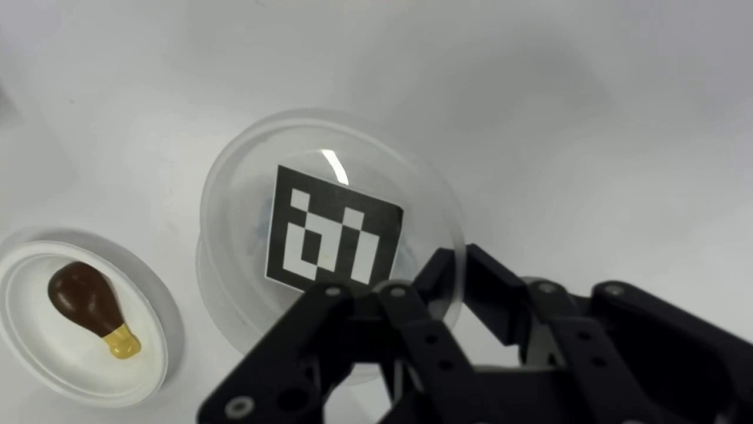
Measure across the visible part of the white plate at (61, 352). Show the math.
True size ~ 15.0 cm
Edge pixels: (7, 253), (149, 395)
Size in pixels = sqrt((149 - 7)**2 + (395 - 253)**2) = 201 px
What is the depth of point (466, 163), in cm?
24.9
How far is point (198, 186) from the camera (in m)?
0.29
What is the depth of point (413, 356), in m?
0.09
